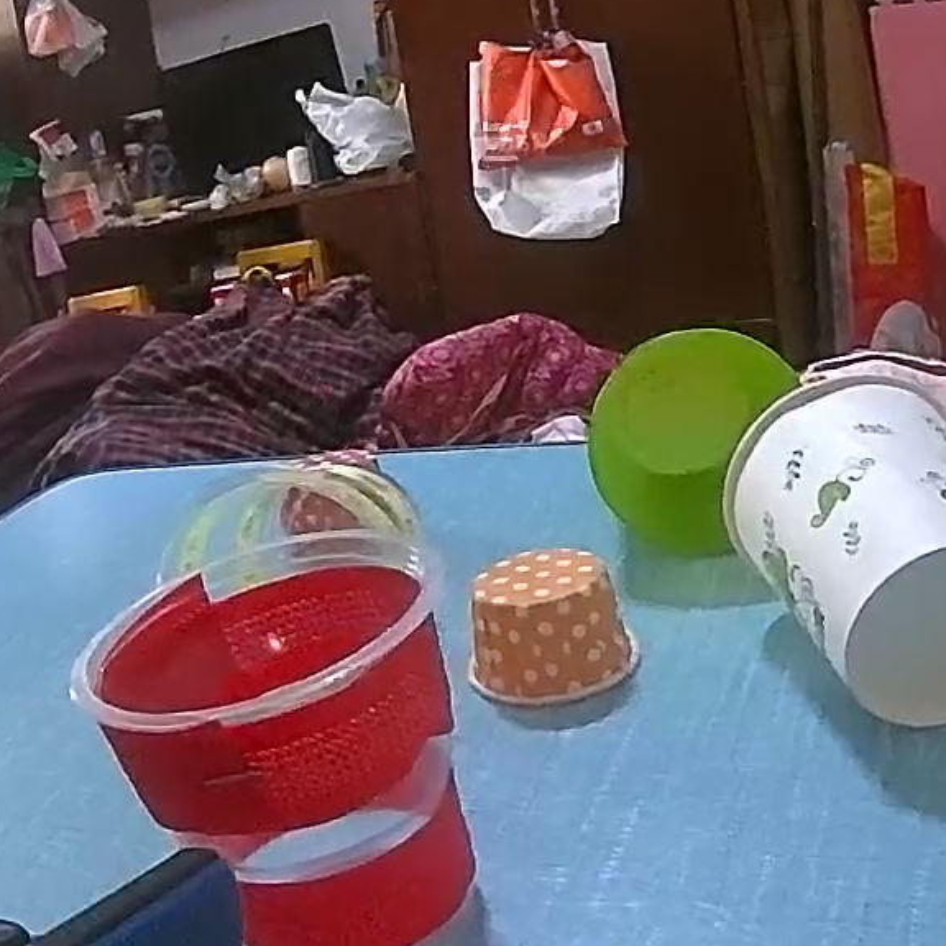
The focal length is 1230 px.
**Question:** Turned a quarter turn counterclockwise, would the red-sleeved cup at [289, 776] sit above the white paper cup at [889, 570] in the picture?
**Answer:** No

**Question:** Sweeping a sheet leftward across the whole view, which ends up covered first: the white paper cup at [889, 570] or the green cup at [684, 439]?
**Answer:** The white paper cup

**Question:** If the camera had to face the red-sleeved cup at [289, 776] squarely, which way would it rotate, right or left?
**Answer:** Left

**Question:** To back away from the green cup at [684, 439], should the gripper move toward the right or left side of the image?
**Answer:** Left

